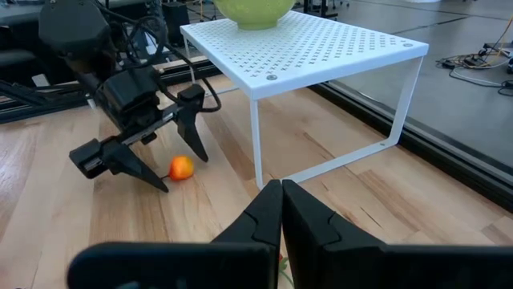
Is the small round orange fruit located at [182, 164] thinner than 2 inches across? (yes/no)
Yes.
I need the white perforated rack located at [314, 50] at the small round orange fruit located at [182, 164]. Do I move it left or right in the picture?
Left.
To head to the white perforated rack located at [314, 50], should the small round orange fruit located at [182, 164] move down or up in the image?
Up.
